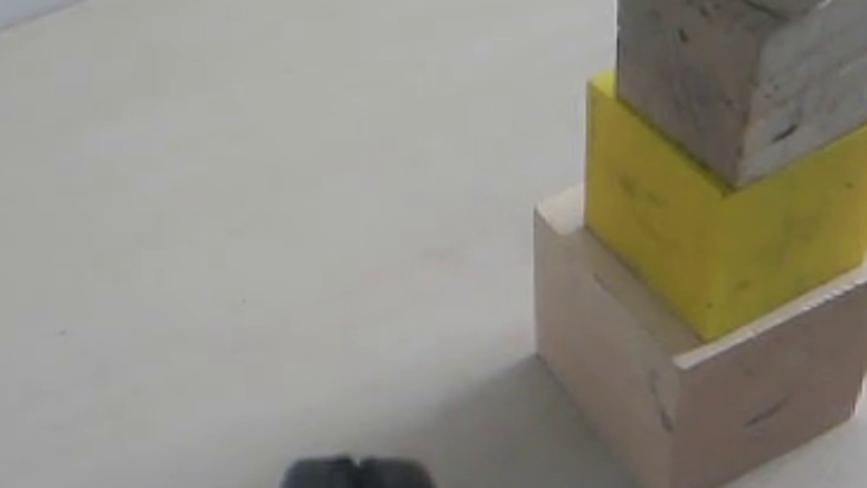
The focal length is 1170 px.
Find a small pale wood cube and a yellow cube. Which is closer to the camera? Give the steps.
Small pale wood cube: at (689, 413), depth ≈ 35.3 cm
Yellow cube: at (727, 253), depth ≈ 31.4 cm
Comparison: 31.4 < 35.3
Closer: yellow cube
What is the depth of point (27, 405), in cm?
45.4
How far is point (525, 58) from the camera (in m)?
0.567
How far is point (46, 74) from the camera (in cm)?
60.3
